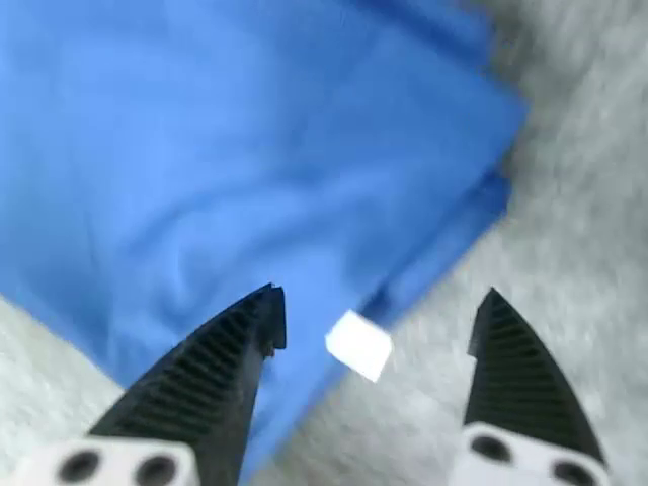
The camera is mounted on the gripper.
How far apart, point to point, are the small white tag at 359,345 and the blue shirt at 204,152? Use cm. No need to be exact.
I get 9 cm.
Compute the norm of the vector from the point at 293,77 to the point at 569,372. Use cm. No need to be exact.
Just about 13 cm.
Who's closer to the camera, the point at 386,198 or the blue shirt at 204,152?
That would be the point at 386,198.
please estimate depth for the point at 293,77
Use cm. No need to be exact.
The depth is 15 cm.
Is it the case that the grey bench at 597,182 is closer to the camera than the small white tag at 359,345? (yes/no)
yes
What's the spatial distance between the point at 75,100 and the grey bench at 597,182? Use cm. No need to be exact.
19 cm or so.
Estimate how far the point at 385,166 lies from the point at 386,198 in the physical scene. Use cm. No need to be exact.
I'd say 1 cm.
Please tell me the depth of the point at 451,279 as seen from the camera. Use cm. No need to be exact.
Approximately 15 cm.
